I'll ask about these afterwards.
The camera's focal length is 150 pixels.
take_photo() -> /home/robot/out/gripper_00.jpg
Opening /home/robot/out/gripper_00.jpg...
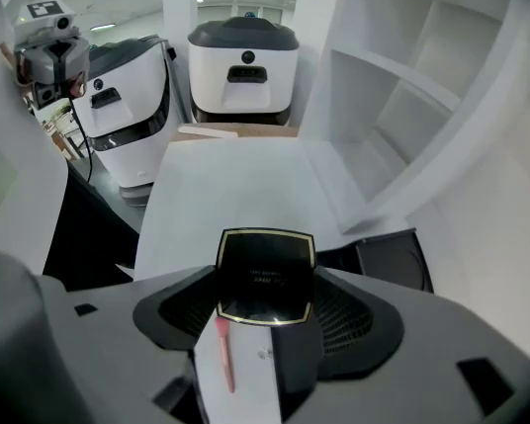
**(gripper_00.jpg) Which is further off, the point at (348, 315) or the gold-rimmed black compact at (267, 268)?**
The gold-rimmed black compact at (267, 268).

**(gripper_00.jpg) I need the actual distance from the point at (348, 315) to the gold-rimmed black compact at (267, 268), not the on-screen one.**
Approximately 50 mm.

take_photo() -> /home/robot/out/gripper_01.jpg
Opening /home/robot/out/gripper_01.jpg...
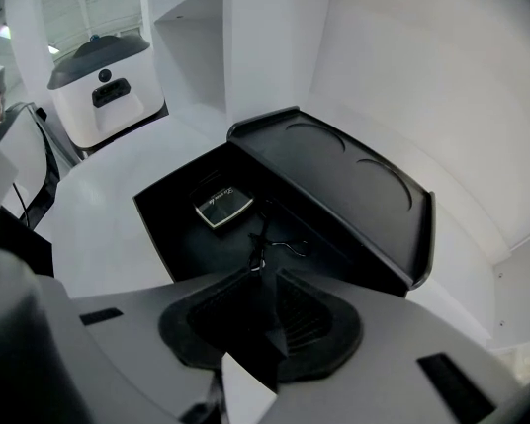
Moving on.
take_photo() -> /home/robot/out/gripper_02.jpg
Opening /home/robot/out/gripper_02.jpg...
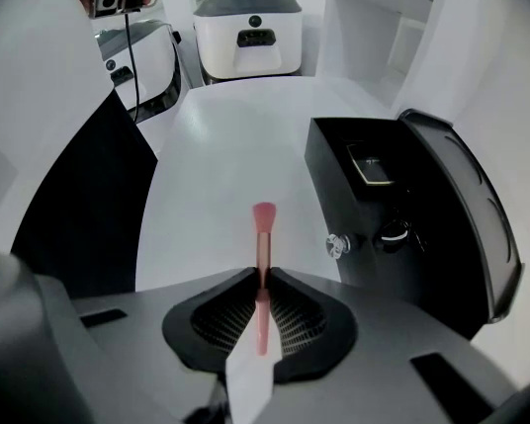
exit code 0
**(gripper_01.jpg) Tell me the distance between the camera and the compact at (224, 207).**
Approximately 164 mm.

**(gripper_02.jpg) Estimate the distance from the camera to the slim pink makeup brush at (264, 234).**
Approximately 124 mm.

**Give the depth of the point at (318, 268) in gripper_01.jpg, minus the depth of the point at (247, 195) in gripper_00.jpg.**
-135 mm.

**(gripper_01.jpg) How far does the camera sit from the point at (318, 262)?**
Approximately 156 mm.

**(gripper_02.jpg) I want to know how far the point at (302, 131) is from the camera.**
Approximately 206 mm.

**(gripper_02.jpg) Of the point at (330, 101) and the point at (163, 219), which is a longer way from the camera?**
The point at (330, 101).

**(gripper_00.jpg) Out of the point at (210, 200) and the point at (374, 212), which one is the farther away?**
The point at (210, 200).

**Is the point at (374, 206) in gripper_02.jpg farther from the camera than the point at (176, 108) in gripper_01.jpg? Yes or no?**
No.

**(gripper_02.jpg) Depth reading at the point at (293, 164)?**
Approximately 177 mm.

